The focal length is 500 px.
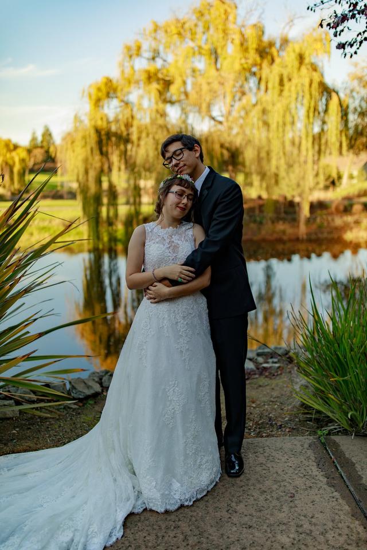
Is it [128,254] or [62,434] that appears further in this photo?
[62,434]

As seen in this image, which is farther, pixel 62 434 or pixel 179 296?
pixel 62 434

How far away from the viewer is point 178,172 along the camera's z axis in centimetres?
249

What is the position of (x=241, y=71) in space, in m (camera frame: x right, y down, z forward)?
(1.16, -4.11, 10.16)

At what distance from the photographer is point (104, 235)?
10.4 metres

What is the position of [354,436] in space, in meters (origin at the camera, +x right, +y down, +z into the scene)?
(0.93, 0.89, 2.75)

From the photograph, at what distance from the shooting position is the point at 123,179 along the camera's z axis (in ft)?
32.1

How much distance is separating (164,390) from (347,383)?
125cm

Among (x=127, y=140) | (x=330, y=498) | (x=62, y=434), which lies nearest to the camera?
(x=330, y=498)

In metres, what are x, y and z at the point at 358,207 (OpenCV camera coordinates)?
(3.97, -1.53, 11.42)

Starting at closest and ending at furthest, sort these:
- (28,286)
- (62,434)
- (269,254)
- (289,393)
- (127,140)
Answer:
(28,286), (62,434), (289,393), (127,140), (269,254)

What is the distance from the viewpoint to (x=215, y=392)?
2447mm

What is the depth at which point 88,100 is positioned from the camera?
10031 mm

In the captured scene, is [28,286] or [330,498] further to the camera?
[28,286]

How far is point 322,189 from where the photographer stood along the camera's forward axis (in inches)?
421

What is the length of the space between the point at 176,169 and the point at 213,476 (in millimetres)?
1463

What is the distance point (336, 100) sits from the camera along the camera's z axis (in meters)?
9.55

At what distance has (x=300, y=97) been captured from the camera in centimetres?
940

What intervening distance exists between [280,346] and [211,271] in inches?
164

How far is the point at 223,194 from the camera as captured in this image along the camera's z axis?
2.42 m

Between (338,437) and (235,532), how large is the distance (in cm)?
103

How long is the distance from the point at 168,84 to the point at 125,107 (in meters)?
1.25

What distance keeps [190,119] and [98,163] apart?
6.37 ft
